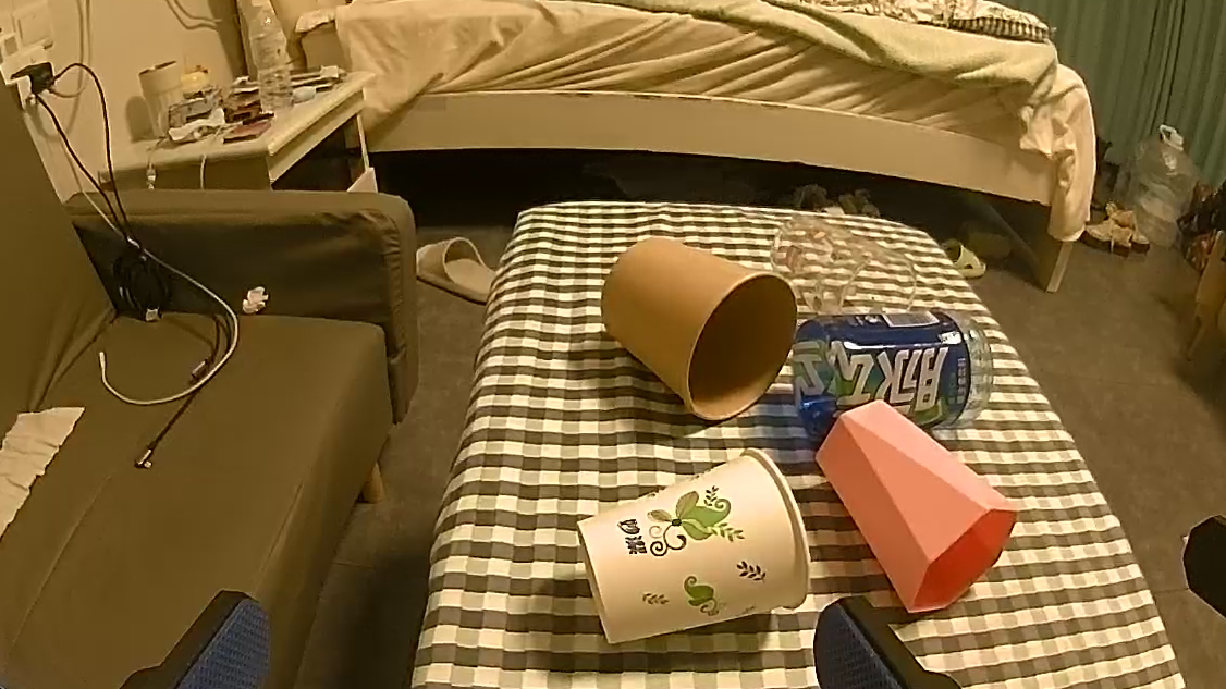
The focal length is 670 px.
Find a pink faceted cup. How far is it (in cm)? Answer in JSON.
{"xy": [915, 517], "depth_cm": 25.3}
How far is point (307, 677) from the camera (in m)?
0.798
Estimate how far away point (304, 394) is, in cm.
73.0
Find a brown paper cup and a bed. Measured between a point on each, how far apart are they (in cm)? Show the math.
Brown paper cup: pixel (697, 327), depth ≈ 33.2 cm
Bed: pixel (675, 47), depth ≈ 127.2 cm
Difference in the image plane ≈ 76.3 cm
Depth difference = 127.2 - 33.2 = 94.0 cm
Distance = √(difference in the image plane² + depth difference²) = √(76.3² + 94.0²) = 121.1 cm
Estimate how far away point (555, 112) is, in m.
1.386
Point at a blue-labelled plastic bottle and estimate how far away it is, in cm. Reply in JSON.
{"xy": [893, 373], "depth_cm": 32.0}
